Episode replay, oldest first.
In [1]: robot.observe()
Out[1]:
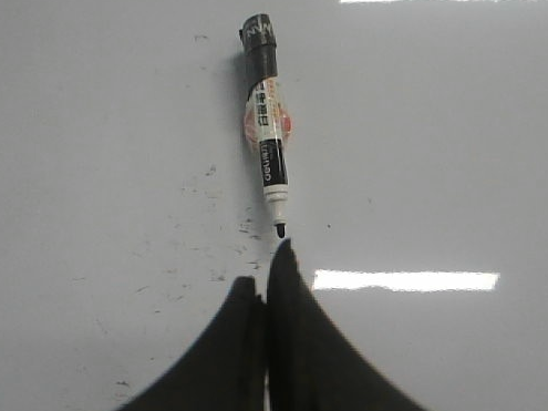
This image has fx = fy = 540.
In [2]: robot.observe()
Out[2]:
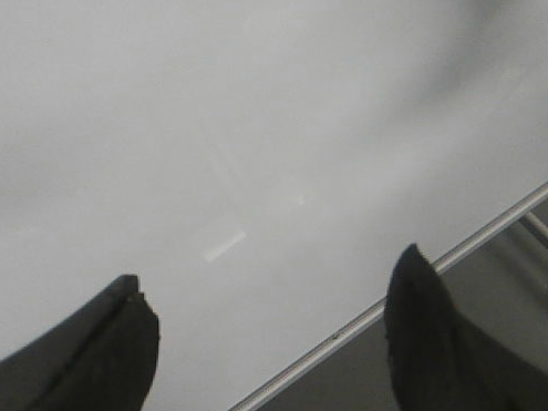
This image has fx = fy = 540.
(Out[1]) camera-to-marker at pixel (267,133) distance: 322 mm
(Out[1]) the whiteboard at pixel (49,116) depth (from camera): 350 mm
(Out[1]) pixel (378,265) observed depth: 335 mm
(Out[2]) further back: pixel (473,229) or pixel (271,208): Pixel (473,229)
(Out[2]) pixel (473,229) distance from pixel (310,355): 189 mm
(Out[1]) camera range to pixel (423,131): 350 mm
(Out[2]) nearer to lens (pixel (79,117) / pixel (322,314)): Pixel (79,117)
